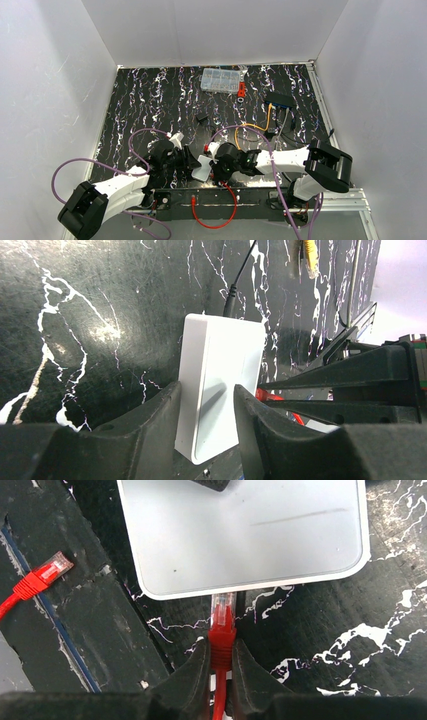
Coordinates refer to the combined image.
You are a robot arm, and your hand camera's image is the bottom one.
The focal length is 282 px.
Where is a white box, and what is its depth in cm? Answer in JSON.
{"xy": [242, 522], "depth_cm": 11.4}
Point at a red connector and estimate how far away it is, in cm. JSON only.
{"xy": [223, 635], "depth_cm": 13.5}
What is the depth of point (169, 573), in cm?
12.9
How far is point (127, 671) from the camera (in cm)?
18.6
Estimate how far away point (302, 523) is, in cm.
10.7
